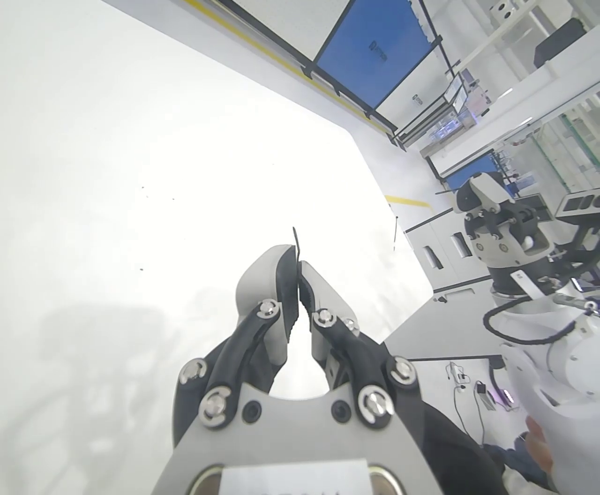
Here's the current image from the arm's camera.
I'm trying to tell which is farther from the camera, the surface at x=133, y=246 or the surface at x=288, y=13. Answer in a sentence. Between the surface at x=133, y=246 and the surface at x=288, y=13, the object deeper in the scene is the surface at x=288, y=13.
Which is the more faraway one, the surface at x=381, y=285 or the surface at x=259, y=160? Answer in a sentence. In terms of distance to the camera, between the surface at x=381, y=285 and the surface at x=259, y=160 the larger belongs to the surface at x=381, y=285.
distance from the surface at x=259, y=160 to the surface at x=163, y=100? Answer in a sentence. Measured in 3D, the distance from the surface at x=259, y=160 to the surface at x=163, y=100 is 5.6 inches.
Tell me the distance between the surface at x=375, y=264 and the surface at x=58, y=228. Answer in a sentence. Measured in 3D, the distance from the surface at x=375, y=264 to the surface at x=58, y=228 is 18.4 inches.
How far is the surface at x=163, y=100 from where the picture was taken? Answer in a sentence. The distance between the lens and the surface at x=163, y=100 is 10.6 inches.
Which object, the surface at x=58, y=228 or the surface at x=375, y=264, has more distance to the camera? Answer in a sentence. Of the surface at x=58, y=228 and the surface at x=375, y=264, the camera is farther from the surface at x=375, y=264.
